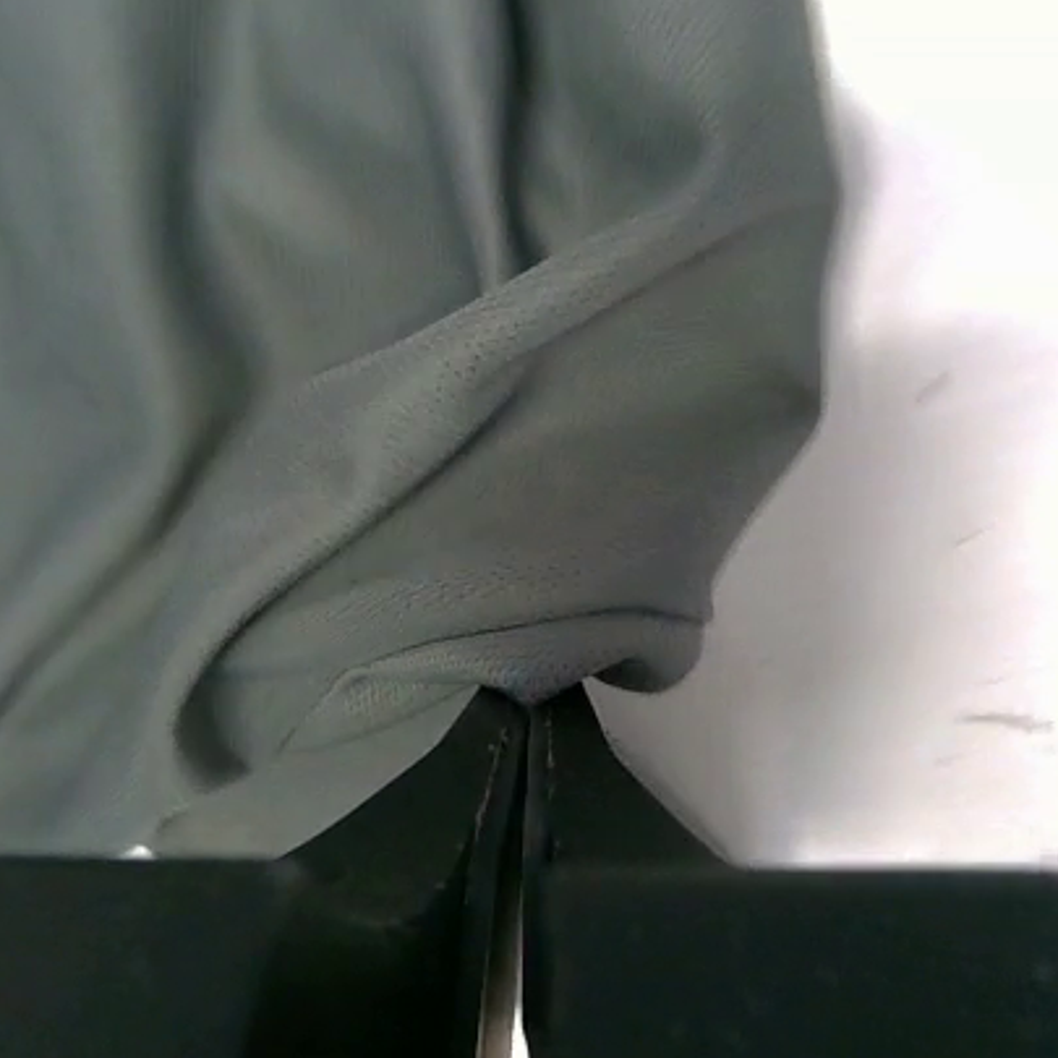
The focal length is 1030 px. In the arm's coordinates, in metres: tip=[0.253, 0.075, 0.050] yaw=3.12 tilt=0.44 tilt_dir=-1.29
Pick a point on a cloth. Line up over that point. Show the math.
Cloth: pixel (267, 325)
Where the gripper would land: (576, 569)
Gap right in the image ≈ -0.049 m
Gap up in the image ≈ 0.043 m
Image right, in the arm's axes = (cos(yaw), sin(yaw)) = (cos(3.12), sin(3.12)) = (-1.000, 0.022)
Image up, in the arm's axes = (-sin(yaw), cos(yaw)) = (-0.022, -1.000)
Move = gap right * image right + gap up * image up = -0.049 * (-1.000, 0.022) + 0.043 * (-0.022, -1.000) = (0.048, -0.044) m
Goal = tip + move = (0.253, 0.075) + (0.048, -0.044) = (0.301, 0.031) m
Length of the move = sqrt(0.048^2 + (-0.044)^2) = 0.065 m
Lined up already (within 0.02 m)? 0.065 >= 0.02, so no
